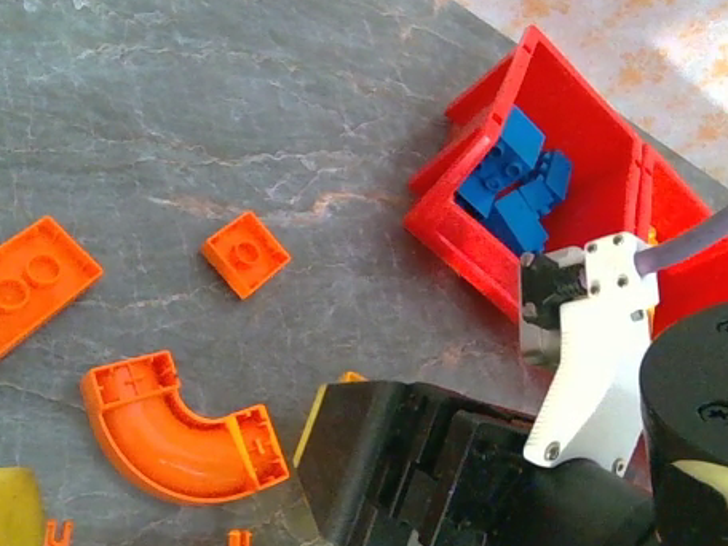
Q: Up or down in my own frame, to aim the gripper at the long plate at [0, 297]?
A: Go down.
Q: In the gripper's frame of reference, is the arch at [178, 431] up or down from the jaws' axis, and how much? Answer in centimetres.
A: Shift 9.4cm down.
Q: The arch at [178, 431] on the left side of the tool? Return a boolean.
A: True
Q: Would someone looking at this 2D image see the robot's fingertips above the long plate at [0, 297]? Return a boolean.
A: False.
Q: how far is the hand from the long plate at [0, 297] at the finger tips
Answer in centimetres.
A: I estimate 18.6cm.
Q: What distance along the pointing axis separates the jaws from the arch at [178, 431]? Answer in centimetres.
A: It's 12.2cm.
